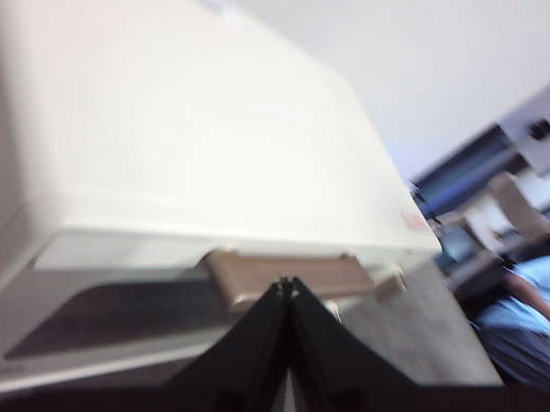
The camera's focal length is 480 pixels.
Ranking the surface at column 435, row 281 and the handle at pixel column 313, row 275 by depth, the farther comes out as the surface at column 435, row 281.
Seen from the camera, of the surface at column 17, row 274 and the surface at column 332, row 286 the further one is the surface at column 332, row 286.
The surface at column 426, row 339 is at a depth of 795 mm.
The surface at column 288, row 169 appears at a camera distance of 284 mm.
